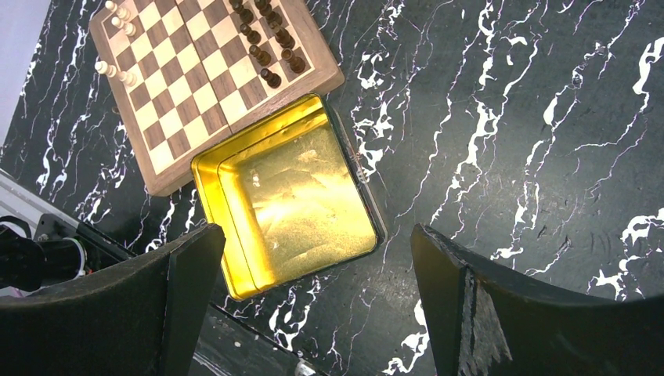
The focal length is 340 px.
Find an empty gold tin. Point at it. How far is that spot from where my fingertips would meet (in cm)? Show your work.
Where the fingertips would meet: at (314, 231), depth ≈ 14.9 cm
Empty gold tin: at (235, 168), depth ≈ 42.1 cm
Forward = object depth - fingertip depth = 42.1 - 14.9 = 27.2 cm
Right of the fingertips ≈ -11.3 cm
Down from the fingertips ≈ -4.7 cm
Distance = √(forward² + right² + down²) = √(27.2² + (-11.3)² + (-4.7)²) = 29.8 cm
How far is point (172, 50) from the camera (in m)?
0.44
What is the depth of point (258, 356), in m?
0.40
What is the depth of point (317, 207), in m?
0.38
